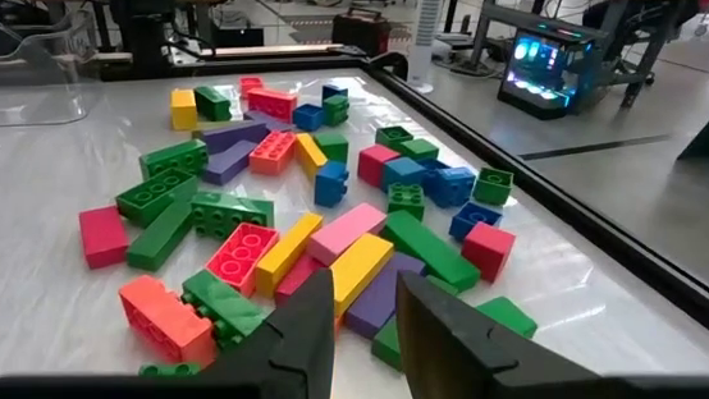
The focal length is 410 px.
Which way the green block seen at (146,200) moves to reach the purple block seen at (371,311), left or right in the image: right.
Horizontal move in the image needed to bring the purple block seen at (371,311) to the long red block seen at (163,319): left.
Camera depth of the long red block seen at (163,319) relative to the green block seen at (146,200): closer.
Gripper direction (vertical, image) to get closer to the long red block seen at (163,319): down.
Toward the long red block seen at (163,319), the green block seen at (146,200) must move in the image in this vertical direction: down.
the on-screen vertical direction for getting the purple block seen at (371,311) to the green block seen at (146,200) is up
